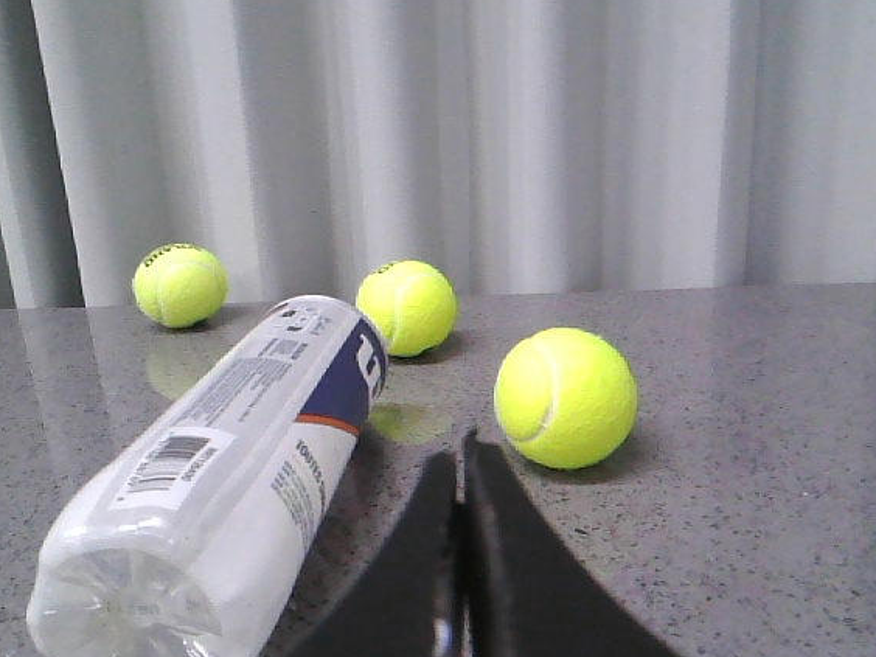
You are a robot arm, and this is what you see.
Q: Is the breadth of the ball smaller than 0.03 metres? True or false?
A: false
